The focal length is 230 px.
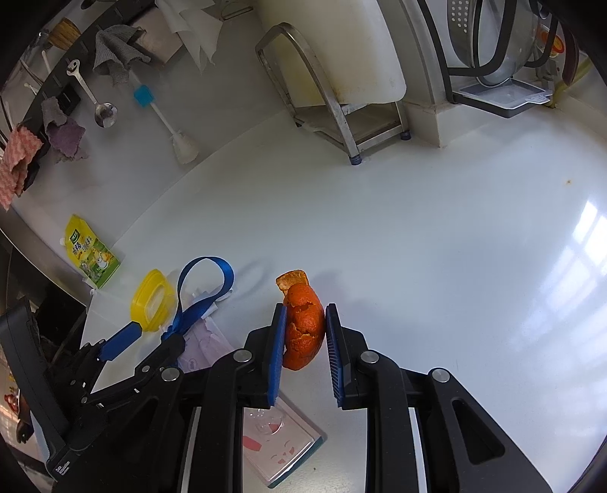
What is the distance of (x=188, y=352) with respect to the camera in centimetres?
16.3

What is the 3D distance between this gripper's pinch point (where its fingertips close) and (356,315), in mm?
32

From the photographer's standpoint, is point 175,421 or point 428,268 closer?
point 175,421

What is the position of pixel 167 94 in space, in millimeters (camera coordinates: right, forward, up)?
(-231, 268, 277)

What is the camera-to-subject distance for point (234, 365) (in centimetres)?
7.2

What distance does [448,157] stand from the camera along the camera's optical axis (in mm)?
179

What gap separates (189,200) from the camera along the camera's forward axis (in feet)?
1.293

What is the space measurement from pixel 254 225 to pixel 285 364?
16.3 centimetres

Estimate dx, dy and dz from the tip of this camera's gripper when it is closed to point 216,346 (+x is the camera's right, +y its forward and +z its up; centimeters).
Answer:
(-6.7, 3.0, -2.9)

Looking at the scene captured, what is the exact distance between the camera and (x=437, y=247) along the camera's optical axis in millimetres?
138

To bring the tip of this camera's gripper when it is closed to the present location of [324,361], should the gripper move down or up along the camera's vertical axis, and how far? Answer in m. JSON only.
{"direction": "down", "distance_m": 0.024}

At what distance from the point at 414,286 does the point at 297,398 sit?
9.7cm

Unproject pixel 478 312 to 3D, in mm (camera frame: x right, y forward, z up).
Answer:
(99, 103, -30)

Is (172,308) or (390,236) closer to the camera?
(390,236)

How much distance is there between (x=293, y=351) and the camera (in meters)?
0.105

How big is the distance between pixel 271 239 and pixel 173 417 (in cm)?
17.8

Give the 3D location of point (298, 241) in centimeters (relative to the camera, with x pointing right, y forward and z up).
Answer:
(-0.5, 19.7, 1.4)

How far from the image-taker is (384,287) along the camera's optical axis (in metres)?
0.140

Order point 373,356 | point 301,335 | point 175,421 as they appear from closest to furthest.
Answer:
point 175,421 → point 373,356 → point 301,335

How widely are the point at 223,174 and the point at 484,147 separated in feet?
1.311

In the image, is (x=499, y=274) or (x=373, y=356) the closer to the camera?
(x=373, y=356)

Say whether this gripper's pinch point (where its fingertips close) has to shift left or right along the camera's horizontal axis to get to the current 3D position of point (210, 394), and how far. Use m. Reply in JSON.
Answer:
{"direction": "left", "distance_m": 0.029}

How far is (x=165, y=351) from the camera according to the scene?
0.460 feet

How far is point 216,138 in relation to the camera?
1.181 feet

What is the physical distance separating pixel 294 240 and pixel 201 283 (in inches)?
4.30

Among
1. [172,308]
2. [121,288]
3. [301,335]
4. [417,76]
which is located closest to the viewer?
[301,335]

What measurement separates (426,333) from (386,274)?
0.155 feet
